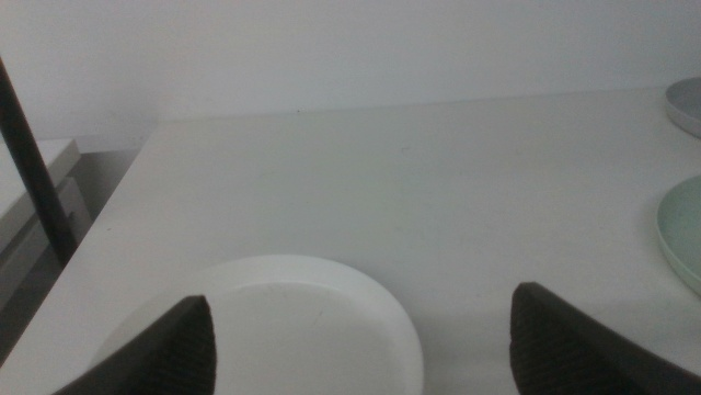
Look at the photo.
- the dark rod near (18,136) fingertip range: 363 mm
